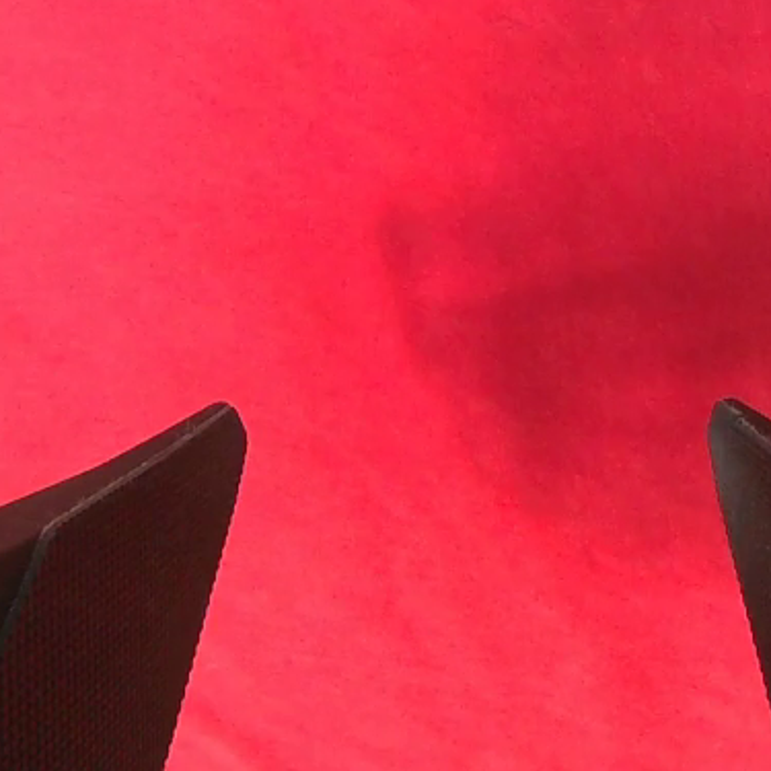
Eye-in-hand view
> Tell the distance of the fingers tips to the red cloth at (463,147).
Approx. 61 millimetres.
